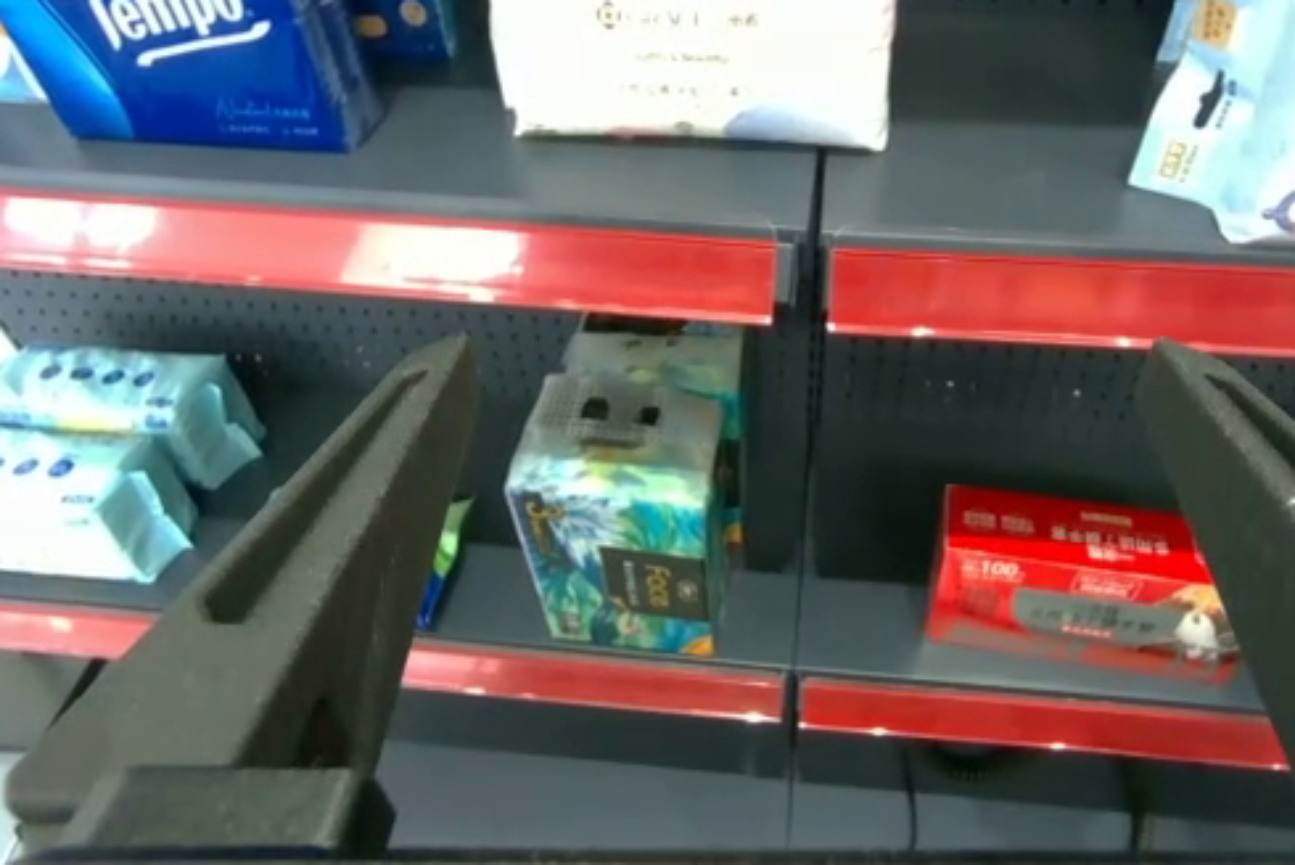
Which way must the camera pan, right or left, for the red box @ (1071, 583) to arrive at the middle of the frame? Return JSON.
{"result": "right"}
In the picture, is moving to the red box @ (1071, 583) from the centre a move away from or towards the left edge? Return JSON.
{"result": "away from"}
